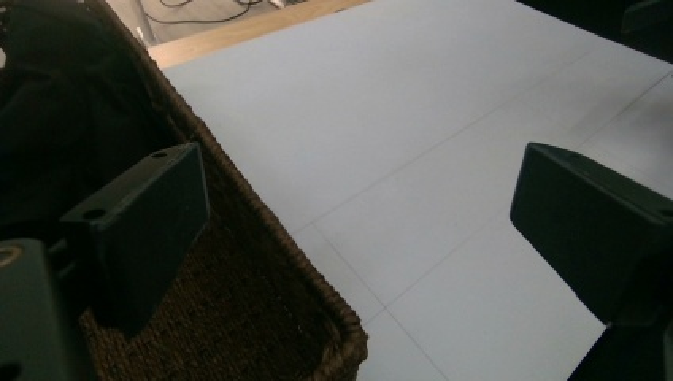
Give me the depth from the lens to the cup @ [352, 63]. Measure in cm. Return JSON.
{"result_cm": null}

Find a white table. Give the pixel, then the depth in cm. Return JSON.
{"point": [413, 119], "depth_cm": 38.1}

